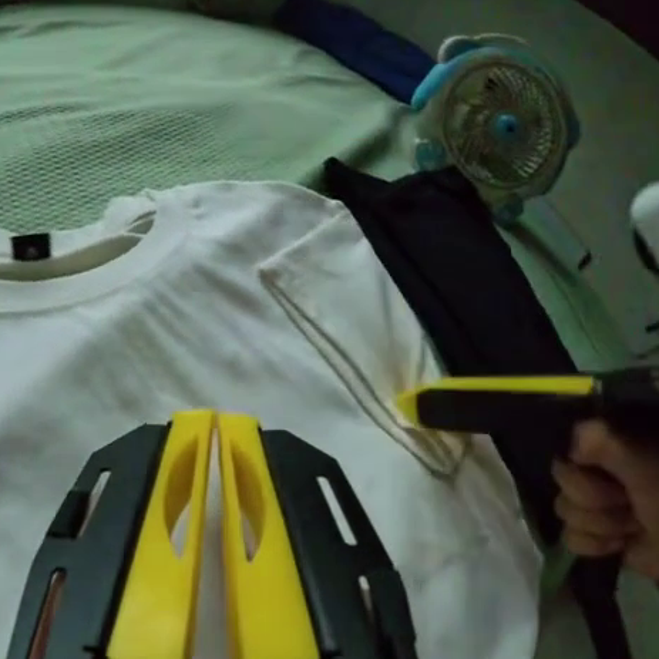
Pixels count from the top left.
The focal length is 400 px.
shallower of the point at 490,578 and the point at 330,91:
point at 490,578
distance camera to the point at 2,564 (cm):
12.5
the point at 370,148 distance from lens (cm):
66.7
